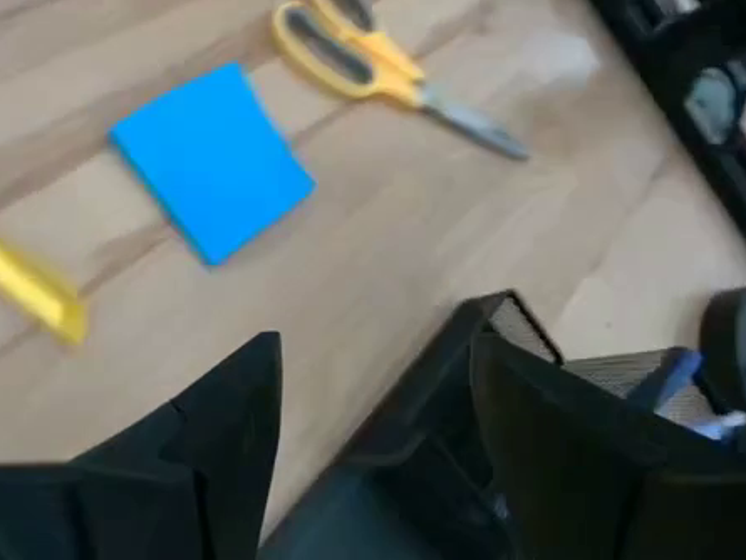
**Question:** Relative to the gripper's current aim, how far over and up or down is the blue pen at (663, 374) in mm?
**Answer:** 141 right / 75 down

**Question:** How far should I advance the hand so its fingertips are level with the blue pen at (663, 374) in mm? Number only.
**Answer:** 108

